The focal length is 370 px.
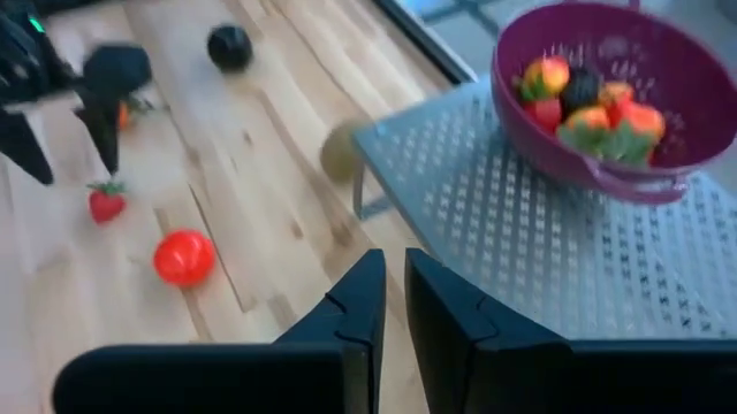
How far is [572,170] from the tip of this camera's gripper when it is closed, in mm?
154

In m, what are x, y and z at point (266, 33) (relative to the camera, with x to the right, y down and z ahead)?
(-0.148, -0.253, 0.555)

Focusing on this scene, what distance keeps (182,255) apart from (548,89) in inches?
13.09

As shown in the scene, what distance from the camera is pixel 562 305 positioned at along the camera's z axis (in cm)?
23.3

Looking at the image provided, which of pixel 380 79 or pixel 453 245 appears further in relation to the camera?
pixel 380 79

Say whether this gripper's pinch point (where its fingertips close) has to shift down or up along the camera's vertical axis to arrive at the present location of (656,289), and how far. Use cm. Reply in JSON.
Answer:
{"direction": "down", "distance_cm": 3.6}

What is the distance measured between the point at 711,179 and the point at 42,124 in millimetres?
694

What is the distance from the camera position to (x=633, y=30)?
270mm

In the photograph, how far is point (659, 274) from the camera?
0.245 meters

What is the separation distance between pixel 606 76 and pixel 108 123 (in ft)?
1.418

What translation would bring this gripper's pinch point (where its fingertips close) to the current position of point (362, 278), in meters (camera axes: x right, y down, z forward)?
(-0.011, -0.002, -0.025)

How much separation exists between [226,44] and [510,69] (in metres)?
0.372

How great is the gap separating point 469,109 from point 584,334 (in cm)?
18.4

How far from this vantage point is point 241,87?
0.501m

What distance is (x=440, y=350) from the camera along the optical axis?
0.247ft

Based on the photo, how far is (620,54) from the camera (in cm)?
28.1

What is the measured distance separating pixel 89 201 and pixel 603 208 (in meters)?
0.474

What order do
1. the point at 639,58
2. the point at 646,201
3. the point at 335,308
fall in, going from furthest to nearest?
the point at 639,58 > the point at 646,201 > the point at 335,308

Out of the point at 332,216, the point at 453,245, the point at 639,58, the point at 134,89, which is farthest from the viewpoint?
the point at 332,216

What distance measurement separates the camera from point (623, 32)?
0.273 metres

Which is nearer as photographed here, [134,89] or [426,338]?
[426,338]

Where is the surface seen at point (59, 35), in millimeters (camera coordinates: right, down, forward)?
(-448, -247, 544)

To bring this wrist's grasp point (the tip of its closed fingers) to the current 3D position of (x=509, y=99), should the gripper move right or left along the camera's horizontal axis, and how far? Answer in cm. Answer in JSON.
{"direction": "right", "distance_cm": 7.5}

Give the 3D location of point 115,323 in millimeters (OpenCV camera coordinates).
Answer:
(-236, 112, 351)

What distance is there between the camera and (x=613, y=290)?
0.783 feet

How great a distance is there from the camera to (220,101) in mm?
488
